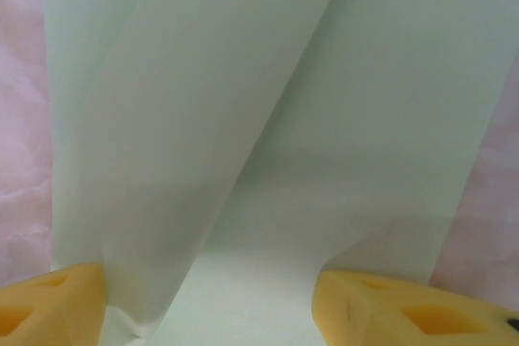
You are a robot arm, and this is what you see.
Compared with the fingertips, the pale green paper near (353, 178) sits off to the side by 2.8 centimeters to the right.
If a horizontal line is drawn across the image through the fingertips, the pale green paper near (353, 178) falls above it.
